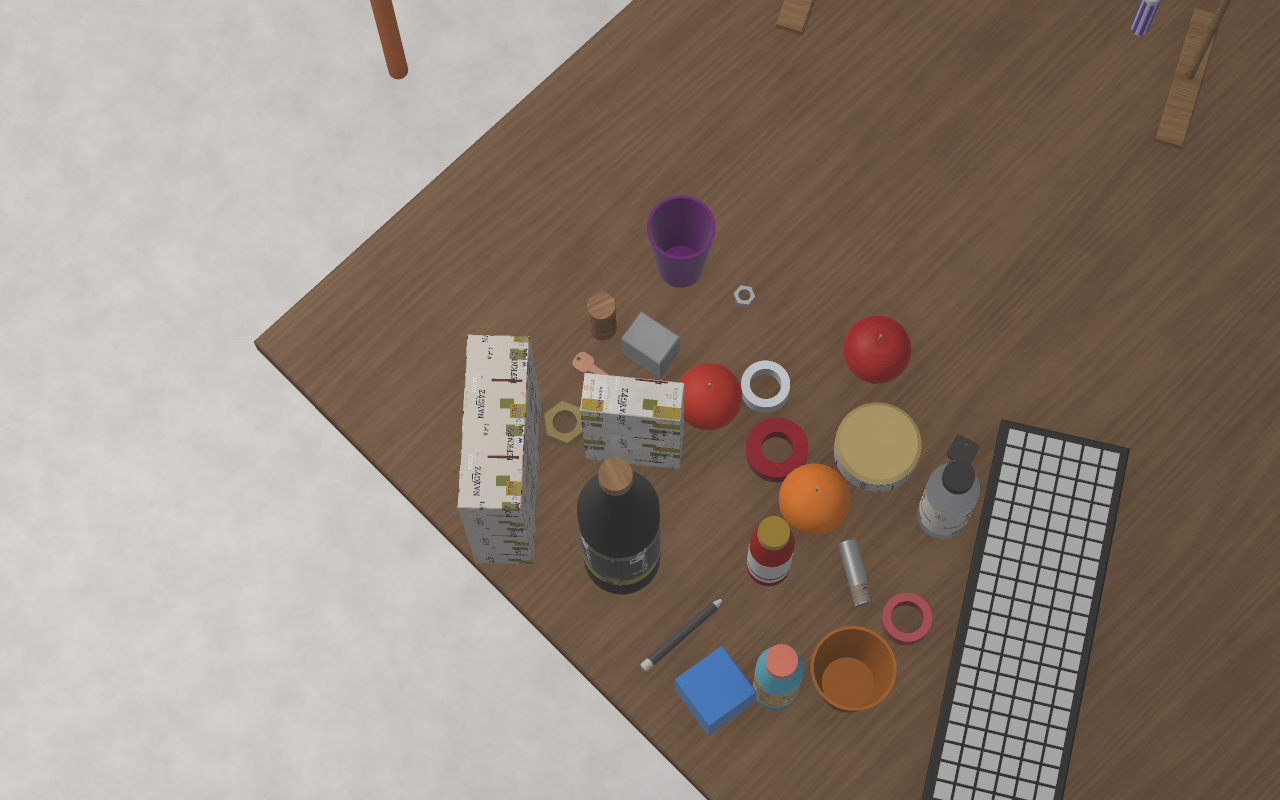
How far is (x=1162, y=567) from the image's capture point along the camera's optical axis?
7.649 ft

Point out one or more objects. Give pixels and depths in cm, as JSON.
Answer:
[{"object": "can", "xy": [877, 447], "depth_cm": 233.6}, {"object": "battery", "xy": [855, 573], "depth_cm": 231.4}]

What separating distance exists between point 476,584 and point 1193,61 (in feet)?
3.92

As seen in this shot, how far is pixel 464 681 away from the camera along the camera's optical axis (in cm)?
307.8

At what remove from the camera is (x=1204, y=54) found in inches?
95.38

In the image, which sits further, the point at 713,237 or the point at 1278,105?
the point at 1278,105

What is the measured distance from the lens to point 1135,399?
2.38 meters

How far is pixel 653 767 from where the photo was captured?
304.2cm

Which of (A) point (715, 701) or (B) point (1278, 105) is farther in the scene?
(B) point (1278, 105)

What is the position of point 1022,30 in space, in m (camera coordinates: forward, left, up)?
(2.510, -0.406, 0.392)

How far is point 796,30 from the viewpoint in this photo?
8.208 ft

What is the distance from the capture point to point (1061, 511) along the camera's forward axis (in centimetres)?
233.2

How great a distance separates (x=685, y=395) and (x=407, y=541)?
89.7 centimetres

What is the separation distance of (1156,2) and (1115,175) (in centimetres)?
19.5

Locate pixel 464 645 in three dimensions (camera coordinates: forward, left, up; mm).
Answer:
(3093, 230, -321)

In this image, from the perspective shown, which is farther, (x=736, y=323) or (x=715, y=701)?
(x=736, y=323)

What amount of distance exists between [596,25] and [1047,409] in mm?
1215

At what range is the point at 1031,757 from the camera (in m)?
2.26
